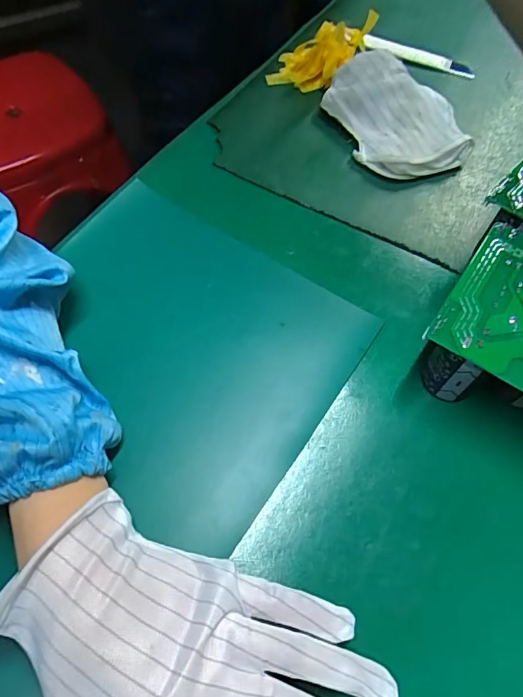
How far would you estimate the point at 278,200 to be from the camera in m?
0.39

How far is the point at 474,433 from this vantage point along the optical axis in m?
0.30

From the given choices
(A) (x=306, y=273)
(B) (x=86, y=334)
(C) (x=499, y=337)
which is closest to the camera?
(C) (x=499, y=337)

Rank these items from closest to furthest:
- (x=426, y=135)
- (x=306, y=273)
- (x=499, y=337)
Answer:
(x=499, y=337) → (x=306, y=273) → (x=426, y=135)

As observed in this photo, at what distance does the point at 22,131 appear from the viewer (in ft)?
2.78

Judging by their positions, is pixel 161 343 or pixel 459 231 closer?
pixel 161 343

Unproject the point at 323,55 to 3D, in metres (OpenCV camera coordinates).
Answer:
(0.059, -0.275, 0.437)

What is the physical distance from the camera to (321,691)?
22.2 cm

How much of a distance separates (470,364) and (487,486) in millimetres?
82

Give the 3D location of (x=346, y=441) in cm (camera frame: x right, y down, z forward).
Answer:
(5.3, 5.8, 29.0)

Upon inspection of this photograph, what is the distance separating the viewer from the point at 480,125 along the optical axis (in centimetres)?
45.9

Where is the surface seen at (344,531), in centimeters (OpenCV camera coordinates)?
(4.8, 10.6, 27.0)

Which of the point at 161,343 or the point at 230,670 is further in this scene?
the point at 161,343

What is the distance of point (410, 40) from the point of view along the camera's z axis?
49.9cm

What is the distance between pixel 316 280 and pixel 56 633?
263mm

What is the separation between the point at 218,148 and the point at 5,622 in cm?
36.9

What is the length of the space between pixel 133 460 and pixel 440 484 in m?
0.19

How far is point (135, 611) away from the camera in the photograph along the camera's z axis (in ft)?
0.70

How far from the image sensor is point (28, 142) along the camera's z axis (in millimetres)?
850

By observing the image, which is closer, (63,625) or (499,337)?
(63,625)

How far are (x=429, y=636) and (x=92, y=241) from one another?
333 millimetres

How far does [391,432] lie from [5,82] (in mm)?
924

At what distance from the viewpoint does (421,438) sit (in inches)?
11.77
